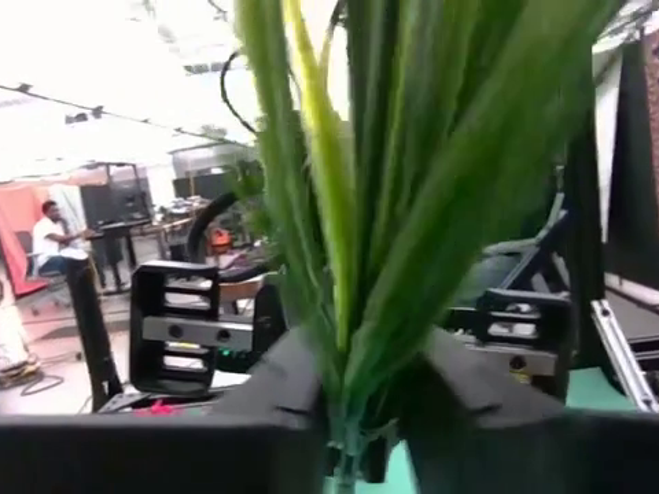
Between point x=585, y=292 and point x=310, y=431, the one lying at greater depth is point x=585, y=292.
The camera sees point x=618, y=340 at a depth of fifty-seven centimetres.
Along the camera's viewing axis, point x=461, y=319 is eighteen centimetres out.
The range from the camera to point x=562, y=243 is sixty centimetres.
